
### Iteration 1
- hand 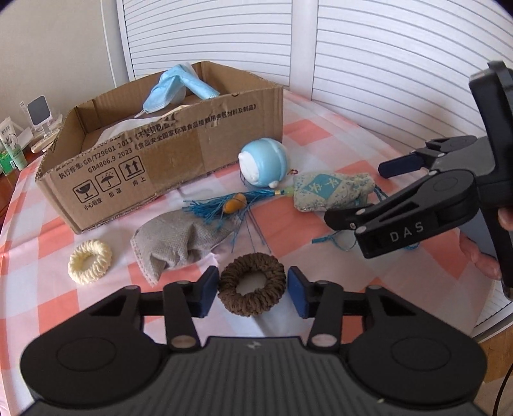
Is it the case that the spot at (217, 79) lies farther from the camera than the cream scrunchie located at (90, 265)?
yes

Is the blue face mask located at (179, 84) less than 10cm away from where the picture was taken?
no

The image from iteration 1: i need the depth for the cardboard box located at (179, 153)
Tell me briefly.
Roughly 20.9cm from the viewpoint.


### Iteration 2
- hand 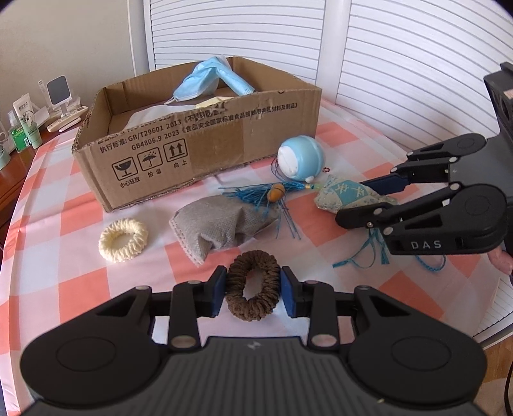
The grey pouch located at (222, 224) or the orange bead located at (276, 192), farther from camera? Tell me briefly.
the orange bead

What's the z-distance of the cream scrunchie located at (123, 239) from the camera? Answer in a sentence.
The camera is 18.5cm from the cream scrunchie located at (123, 239).

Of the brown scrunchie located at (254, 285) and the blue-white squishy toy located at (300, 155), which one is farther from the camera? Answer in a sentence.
The farther one is the blue-white squishy toy.

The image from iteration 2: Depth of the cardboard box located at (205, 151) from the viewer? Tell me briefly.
Around 21.8cm.

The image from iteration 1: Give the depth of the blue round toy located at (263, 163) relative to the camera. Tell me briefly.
20.7cm, roughly.

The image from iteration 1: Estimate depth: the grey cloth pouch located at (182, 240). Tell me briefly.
Roughly 15.8cm from the viewpoint.

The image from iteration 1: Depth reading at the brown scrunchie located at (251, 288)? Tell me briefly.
15.6cm or so.

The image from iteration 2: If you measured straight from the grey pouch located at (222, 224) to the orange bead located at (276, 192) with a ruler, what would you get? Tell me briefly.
5.7cm

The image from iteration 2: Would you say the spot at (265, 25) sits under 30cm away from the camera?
no

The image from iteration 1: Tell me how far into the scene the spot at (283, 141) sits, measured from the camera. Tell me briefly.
Roughly 28.8cm from the viewpoint.

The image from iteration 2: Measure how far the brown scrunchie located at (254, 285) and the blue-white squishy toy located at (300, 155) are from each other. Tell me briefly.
Roughly 12.7cm.

